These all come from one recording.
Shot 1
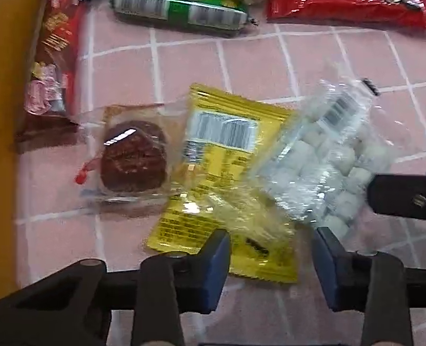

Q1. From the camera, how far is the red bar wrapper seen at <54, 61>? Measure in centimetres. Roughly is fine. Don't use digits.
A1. twenty centimetres

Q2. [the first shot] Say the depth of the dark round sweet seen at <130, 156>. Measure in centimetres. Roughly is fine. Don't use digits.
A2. eighteen centimetres

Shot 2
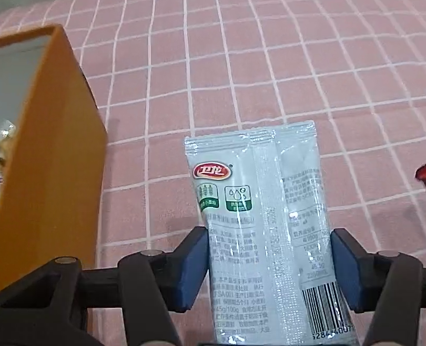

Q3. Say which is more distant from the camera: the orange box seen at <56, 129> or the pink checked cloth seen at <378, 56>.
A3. the pink checked cloth

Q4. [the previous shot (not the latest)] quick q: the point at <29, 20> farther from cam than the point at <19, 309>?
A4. yes

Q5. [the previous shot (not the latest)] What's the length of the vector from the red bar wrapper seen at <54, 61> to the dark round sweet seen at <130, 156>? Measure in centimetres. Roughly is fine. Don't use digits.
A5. seven centimetres

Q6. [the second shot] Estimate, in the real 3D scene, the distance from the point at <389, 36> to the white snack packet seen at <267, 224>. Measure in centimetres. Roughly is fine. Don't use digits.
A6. thirty-two centimetres

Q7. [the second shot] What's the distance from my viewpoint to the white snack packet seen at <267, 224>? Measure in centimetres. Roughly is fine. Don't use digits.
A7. fifteen centimetres

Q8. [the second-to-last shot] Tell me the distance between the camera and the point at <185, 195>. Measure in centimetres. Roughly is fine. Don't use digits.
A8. eighteen centimetres

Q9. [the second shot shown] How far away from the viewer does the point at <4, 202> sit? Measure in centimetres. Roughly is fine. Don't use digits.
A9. sixteen centimetres

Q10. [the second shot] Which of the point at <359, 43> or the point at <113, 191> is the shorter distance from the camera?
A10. the point at <113, 191>

